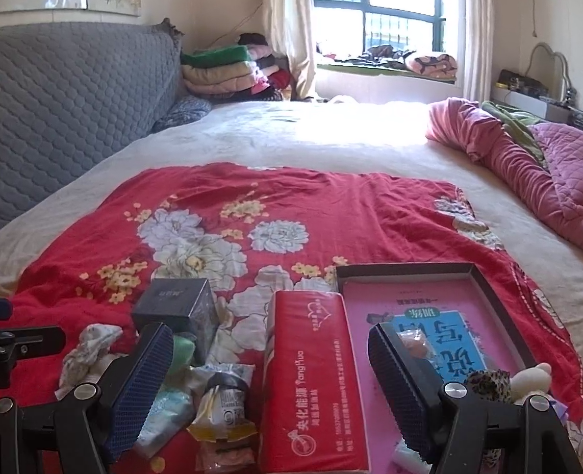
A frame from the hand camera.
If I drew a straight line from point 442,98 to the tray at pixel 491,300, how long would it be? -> 2973 mm.
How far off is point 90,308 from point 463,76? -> 3324 mm.
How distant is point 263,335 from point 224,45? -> 2813 mm.
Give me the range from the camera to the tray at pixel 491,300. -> 371 mm.
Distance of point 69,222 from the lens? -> 582 mm.
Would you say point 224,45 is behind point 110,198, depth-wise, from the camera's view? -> Yep.
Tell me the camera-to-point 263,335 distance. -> 353 mm.
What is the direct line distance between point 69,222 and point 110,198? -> 118 mm.
